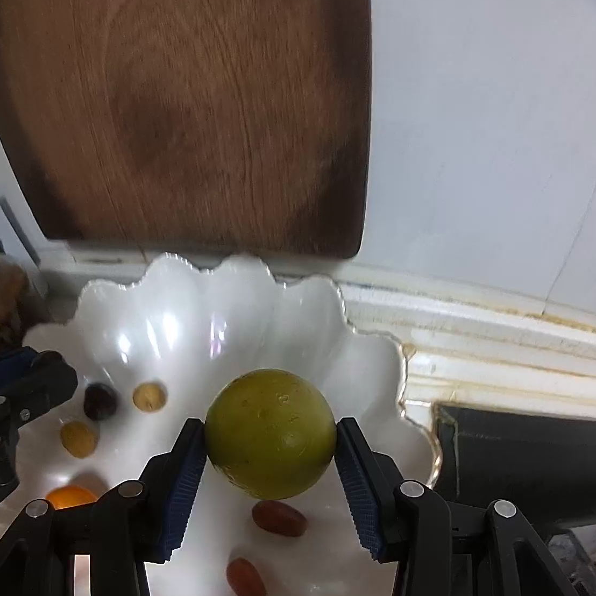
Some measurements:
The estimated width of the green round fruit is 45 mm.
